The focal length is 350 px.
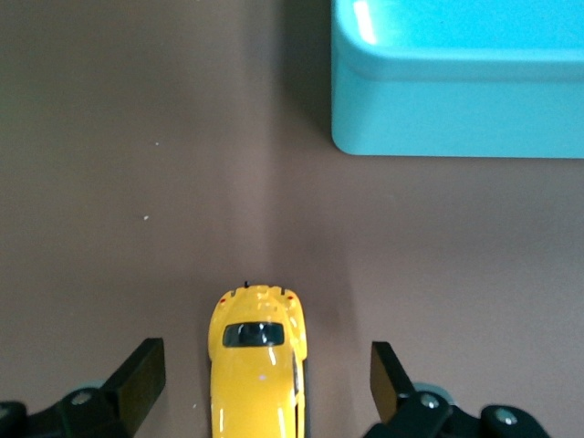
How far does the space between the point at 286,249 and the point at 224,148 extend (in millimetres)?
66

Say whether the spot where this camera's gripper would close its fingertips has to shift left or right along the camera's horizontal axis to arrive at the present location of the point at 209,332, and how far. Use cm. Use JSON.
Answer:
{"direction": "left", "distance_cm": 2.9}

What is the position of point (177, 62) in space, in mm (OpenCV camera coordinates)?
(-69, -93, 207)

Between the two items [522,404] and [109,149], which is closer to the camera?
[522,404]

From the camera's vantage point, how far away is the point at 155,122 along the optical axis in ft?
0.660

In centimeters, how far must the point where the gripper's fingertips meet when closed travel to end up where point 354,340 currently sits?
4.4

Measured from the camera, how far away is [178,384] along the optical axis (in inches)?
6.98

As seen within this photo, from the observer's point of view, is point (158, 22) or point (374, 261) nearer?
point (374, 261)

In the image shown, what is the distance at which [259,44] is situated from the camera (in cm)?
20.7

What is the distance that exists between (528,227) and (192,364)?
7.45 inches

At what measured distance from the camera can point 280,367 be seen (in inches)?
5.89

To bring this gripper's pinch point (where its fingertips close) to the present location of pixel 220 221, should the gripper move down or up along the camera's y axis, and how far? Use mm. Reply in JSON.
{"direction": "up", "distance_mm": 59}

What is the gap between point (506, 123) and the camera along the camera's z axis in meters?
0.136

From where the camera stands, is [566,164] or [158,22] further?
[158,22]

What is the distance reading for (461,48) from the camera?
9.5 cm

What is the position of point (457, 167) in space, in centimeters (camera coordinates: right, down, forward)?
(8.9, -2.9, 19.1)

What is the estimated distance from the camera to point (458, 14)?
0.208m

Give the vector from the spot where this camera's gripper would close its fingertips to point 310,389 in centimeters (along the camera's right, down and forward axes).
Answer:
(1.9, 2.5, 1.2)

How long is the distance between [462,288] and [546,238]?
0.053 metres

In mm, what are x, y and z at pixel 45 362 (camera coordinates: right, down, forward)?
(-128, 73, 180)

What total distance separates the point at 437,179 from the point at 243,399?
0.145 metres

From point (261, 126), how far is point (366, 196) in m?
0.070

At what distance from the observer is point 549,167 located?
7.48 inches

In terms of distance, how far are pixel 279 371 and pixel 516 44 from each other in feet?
0.729

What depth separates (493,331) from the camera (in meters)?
0.179
